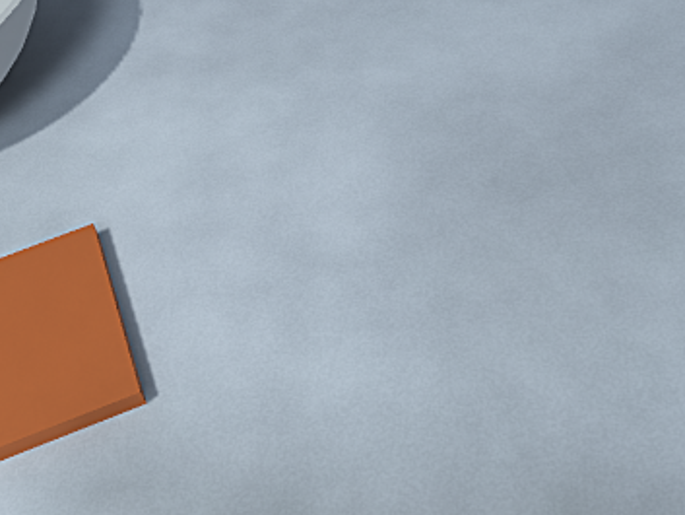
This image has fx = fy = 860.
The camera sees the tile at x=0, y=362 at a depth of 0.202 metres.
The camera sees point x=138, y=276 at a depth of 0.222 metres.
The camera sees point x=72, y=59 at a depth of 0.297 metres.
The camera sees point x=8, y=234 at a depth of 0.241 metres.
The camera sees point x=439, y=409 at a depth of 0.184 metres.
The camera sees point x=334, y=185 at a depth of 0.236 metres.
